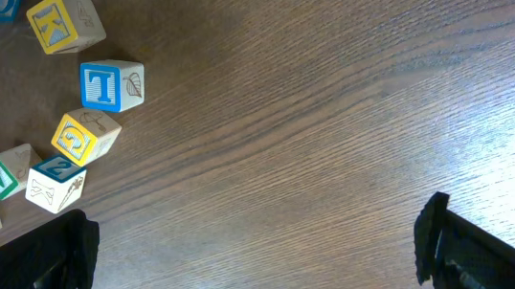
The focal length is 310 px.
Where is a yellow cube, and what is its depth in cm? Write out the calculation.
Location: (63, 17)
Endpoints: (37, 36), (95, 9)
Size in pixels = √((95 − 37)² + (36 − 9)²) = 64 px
True size ≈ 4.2 cm
Distance from the camera = focal length × true size / size in pixels = 310 × 4.2 / 64 = 20.3 cm
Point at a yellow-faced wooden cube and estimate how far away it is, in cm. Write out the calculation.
Location: (86, 134)
Endpoints: (63, 117), (107, 152)
Size in pixels = √((107 − 63)² + (152 − 117)²) = 56 px
True size ≈ 4.1 cm
Distance from the camera = focal length × true size / size in pixels = 310 × 4.1 / 56 = 22.7 cm
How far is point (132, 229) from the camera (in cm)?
26.9
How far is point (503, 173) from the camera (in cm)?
19.1
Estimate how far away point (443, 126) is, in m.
0.192
